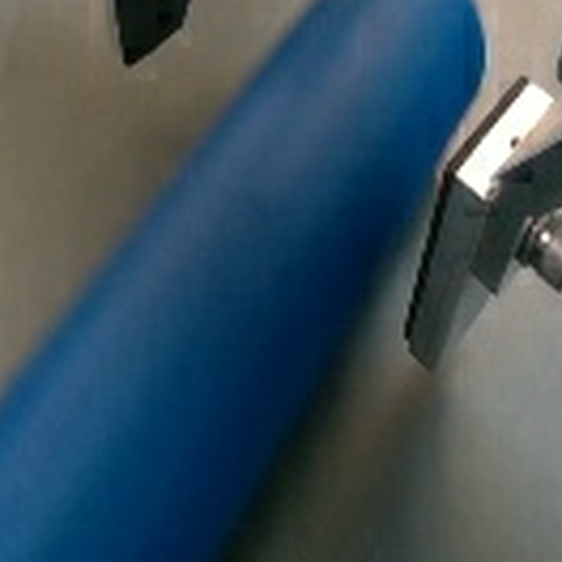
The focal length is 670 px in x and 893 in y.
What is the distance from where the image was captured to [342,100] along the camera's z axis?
0.410ft

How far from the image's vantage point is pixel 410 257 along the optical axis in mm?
158

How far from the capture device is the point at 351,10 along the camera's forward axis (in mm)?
136

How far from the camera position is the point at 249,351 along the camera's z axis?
4.21 inches

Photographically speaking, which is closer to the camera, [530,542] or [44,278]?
[530,542]

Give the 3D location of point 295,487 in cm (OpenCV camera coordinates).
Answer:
(0.3, 3.1, 13.1)

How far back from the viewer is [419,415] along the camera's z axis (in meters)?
0.139

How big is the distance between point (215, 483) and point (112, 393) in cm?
1.9

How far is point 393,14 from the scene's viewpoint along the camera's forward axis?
136mm

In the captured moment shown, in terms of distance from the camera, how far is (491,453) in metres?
0.136

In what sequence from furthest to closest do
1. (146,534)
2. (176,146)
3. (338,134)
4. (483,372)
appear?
(176,146), (483,372), (338,134), (146,534)

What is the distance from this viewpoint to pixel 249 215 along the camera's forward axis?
113 millimetres

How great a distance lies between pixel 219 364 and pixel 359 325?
0.172ft

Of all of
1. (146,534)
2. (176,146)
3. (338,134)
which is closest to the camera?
(146,534)

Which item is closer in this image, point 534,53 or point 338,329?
point 338,329

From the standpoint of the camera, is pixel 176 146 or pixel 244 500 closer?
pixel 244 500

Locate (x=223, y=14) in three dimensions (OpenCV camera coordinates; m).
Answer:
(-0.017, -0.060, 0.198)

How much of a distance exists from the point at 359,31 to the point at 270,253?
0.142ft

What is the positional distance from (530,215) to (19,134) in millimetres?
130

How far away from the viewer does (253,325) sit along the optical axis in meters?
0.108

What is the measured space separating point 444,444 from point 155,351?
65 mm

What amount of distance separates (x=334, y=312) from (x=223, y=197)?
25 mm

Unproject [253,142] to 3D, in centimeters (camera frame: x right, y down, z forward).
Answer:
(-0.5, -1.9, 12.0)
